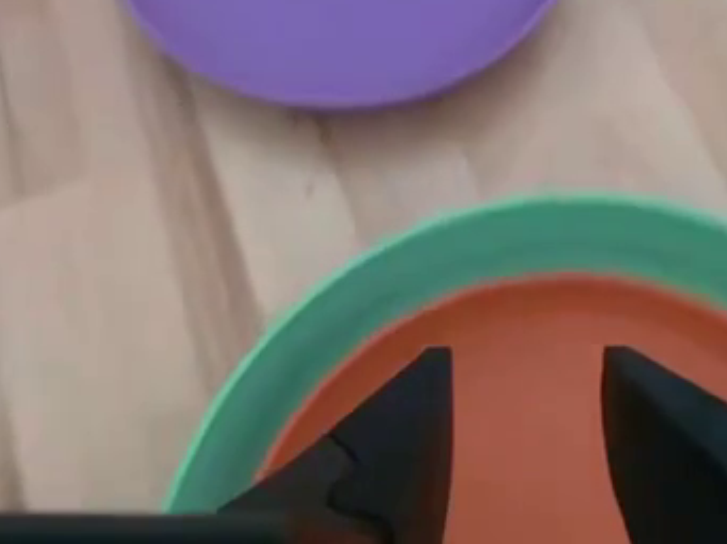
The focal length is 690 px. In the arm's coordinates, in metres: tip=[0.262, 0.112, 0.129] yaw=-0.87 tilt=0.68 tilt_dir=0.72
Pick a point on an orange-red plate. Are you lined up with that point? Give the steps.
Orange-red plate: at (519, 324)
Going straight down, the gripper lands at: (492, 430)
Gap right in the image: about 0.010 m
Gap up in the image: about 0.036 m
Image right, in the arm's axes = (cos(yaw), sin(yaw)) = (cos(-0.87), sin(-0.87)) = (0.645, -0.764)
Image up, in the arm's axes = (-sin(yaw), cos(yaw)) = (0.764, 0.645)
Move = gap right * image right + gap up * image up = 0.010 * (0.645, -0.764) + 0.036 * (0.764, 0.645) = (0.034, 0.016) m
Goal = tip + move = (0.262, 0.112) + (0.034, 0.016) = (0.296, 0.128) m
Length of the move = sqrt(0.034^2 + 0.016^2) = 0.038 m
Lined up (within 0.02 m)? 0.038 >= 0.02, so no
